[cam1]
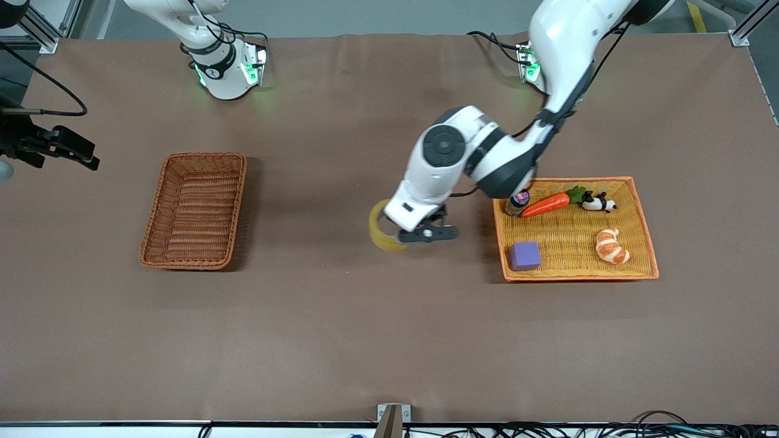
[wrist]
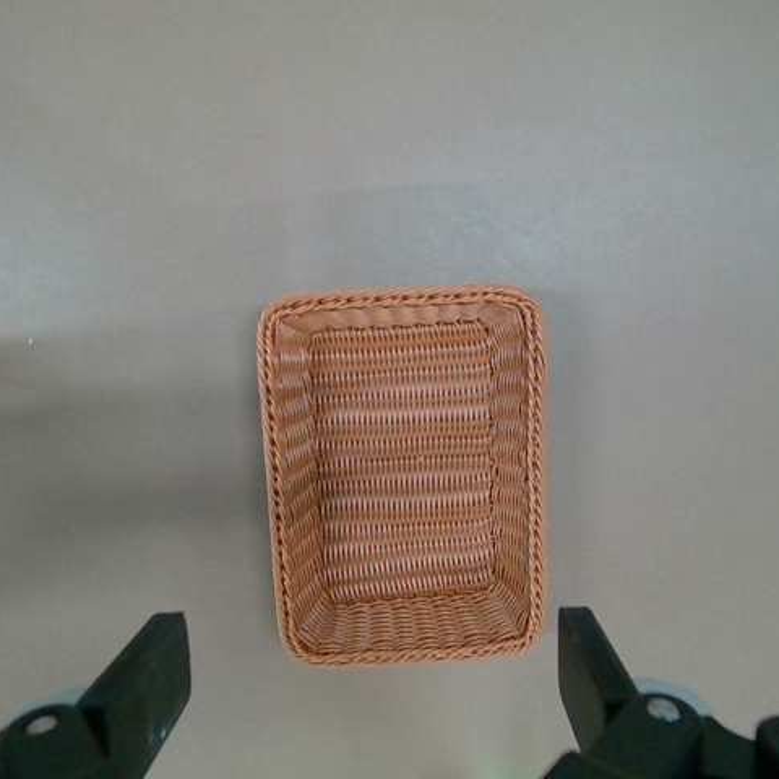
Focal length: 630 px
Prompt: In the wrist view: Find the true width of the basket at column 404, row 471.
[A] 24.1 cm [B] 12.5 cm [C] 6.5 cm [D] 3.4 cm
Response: [A] 24.1 cm

